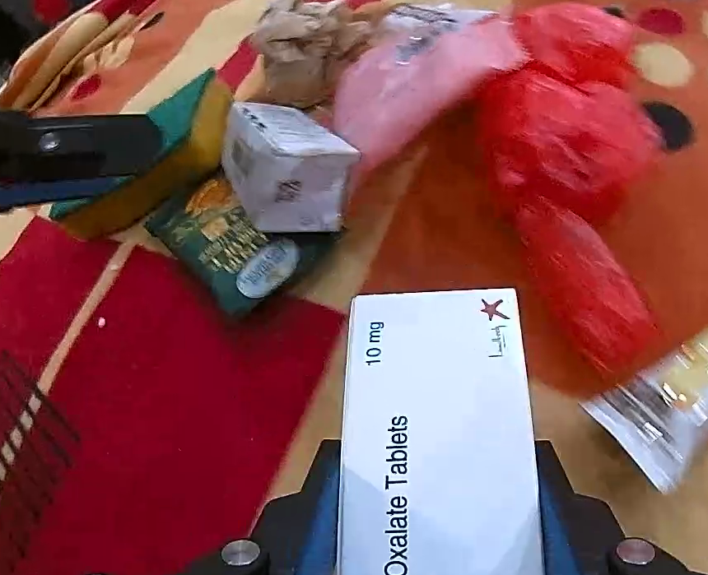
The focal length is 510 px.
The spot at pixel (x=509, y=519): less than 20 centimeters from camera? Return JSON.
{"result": true}
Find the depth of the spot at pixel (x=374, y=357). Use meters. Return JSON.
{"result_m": 0.120}
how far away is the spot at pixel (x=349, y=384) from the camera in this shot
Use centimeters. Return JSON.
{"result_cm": 11.7}
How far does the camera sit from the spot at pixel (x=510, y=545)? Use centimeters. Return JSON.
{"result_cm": 8.7}
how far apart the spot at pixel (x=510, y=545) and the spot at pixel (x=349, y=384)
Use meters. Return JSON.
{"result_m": 0.052}
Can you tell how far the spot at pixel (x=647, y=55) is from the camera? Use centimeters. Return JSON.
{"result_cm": 19.7}
